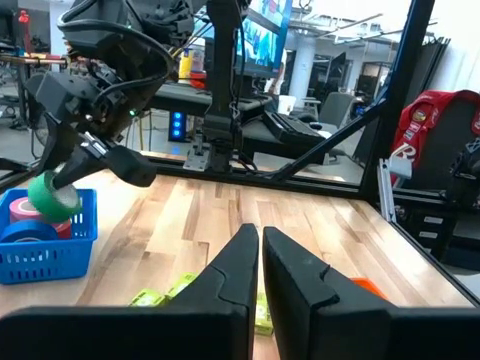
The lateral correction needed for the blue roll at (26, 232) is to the left.
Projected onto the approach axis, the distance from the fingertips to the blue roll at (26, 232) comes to 23 centimetres.
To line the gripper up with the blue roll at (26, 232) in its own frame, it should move 25 centimetres to the left and 12 centimetres down.
